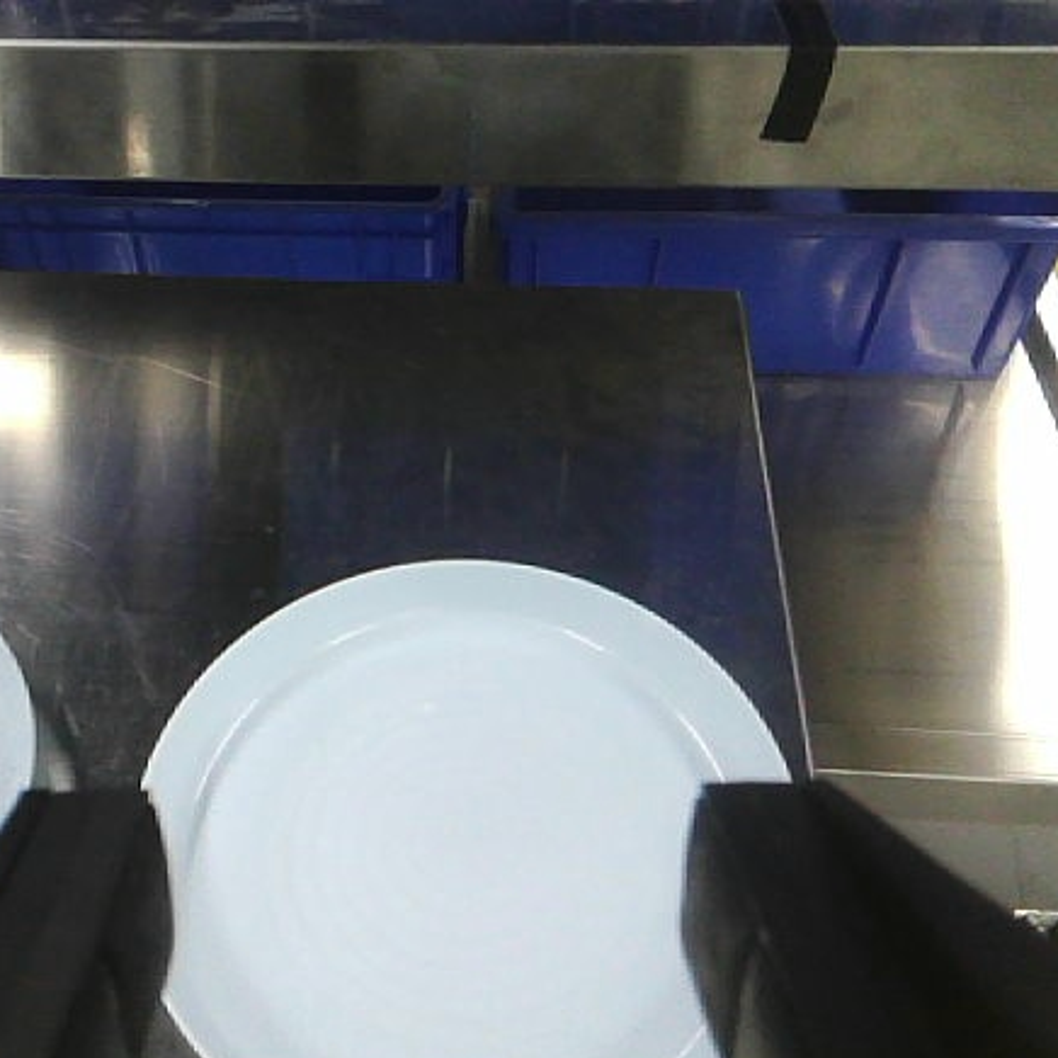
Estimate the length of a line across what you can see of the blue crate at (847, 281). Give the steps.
True size: about 45.1 cm
Opposite edges: (507, 278), (1041, 284)
Apparent size = sqrt((1041 - 507)^2 + (284 - 278)^2) = 534 px
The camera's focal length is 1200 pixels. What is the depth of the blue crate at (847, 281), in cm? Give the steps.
Distance from the camera = focal length * true size / apparent size = 1200 * 45.1 / 534 = 101.3 cm
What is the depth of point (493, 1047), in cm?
30.7
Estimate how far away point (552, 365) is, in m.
0.485
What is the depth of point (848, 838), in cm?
9.7
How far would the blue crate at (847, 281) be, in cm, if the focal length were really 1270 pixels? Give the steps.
Distance from the camera = focal length * true size / apparent size = 1270 * 45.1 / 534 = 107.3 cm
